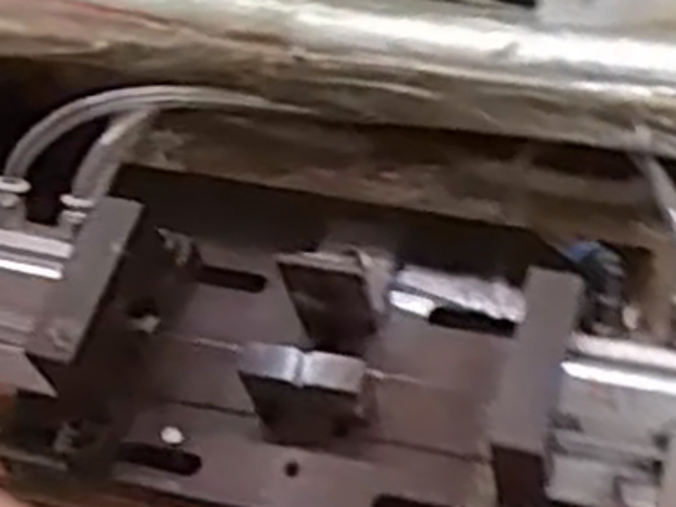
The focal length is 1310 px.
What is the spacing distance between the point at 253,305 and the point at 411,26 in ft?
0.46

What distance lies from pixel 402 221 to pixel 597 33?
0.12 m

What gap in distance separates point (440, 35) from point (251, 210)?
13.5cm

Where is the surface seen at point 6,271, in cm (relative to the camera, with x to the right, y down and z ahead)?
(-12.8, 0.7, 52.7)

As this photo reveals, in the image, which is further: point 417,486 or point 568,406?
point 417,486

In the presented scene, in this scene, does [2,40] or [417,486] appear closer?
[417,486]

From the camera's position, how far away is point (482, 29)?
0.52 meters

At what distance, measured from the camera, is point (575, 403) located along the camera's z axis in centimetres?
46.4

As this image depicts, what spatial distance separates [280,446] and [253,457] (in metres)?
0.01

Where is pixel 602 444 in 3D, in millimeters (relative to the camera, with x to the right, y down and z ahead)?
(95, 68, 464)

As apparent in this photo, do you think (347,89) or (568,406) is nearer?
(568,406)

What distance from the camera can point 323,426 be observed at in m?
0.53

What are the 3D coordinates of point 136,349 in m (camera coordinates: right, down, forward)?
(-0.082, 0.039, 0.550)

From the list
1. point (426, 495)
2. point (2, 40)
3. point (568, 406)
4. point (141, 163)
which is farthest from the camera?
point (141, 163)

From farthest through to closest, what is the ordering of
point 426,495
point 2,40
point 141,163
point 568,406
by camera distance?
point 141,163, point 2,40, point 426,495, point 568,406

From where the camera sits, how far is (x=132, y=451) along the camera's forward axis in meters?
0.54

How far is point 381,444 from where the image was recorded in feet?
1.72

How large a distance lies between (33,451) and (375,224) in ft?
0.56

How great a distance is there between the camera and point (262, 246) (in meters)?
0.59

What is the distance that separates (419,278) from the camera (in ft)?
1.85

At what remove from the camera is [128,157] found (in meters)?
0.63

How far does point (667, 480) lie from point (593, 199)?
0.18m

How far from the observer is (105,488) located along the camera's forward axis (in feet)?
1.81
